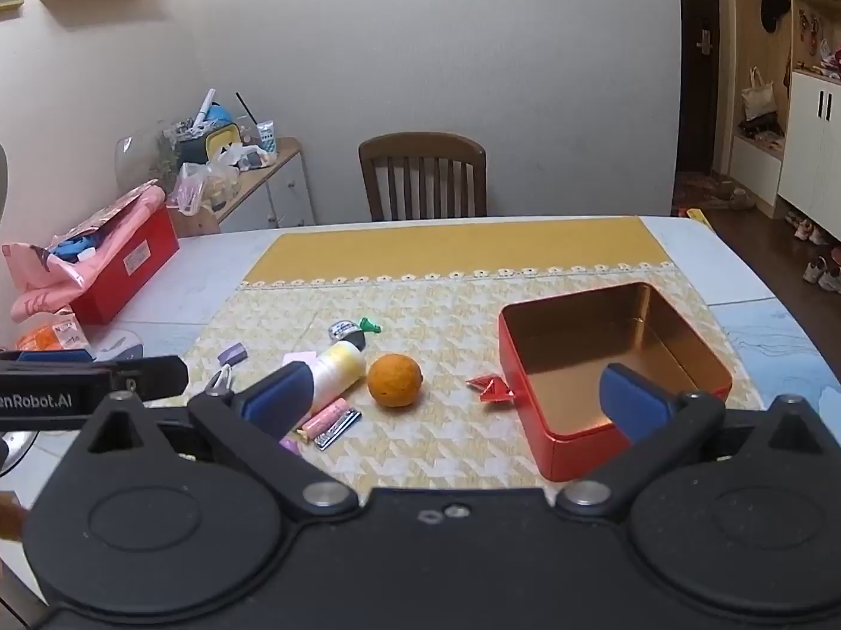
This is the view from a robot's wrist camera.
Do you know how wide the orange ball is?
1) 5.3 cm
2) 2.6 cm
1
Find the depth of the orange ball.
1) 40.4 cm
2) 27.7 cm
1
